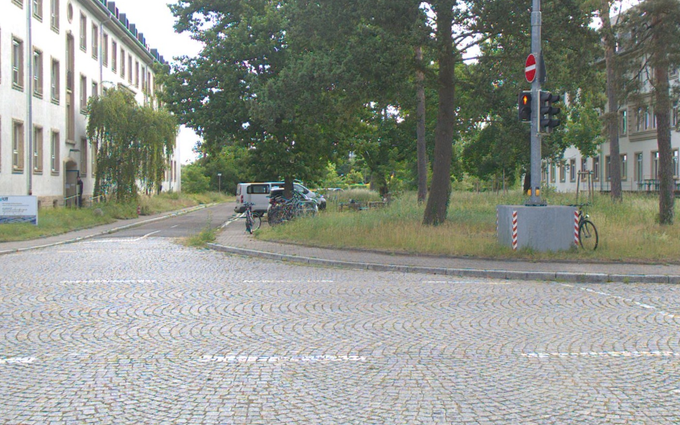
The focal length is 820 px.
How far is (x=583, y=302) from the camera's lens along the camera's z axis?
10.8 m

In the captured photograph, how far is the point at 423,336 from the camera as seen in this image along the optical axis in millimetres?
8581

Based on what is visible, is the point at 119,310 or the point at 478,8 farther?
the point at 478,8

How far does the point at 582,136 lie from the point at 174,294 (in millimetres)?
27045

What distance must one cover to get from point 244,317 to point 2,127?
1084 inches

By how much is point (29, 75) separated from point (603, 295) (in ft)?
105

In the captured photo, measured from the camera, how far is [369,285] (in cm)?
1283

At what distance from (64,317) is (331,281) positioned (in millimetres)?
4869

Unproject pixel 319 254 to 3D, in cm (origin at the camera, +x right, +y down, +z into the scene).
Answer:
(-48, 92, 1903)

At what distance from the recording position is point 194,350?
25.4 ft

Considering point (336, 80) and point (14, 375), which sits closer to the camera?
point (14, 375)

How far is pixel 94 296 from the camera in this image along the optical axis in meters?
11.6

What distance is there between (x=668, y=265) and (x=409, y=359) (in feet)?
33.3

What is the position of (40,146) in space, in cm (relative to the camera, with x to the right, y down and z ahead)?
(-1440, -301, 3926)

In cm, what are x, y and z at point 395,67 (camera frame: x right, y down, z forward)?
(150, -377, 2215)

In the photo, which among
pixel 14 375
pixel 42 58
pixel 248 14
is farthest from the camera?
pixel 42 58

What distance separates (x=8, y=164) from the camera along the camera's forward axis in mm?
34473

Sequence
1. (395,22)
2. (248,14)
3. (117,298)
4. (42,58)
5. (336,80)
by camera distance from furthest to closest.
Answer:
(42,58) → (248,14) → (395,22) → (336,80) → (117,298)

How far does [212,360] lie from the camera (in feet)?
24.5

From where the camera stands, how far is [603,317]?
9632 millimetres

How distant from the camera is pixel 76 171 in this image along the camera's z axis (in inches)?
1799

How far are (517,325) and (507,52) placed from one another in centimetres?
1470

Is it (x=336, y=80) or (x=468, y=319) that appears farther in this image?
(x=336, y=80)
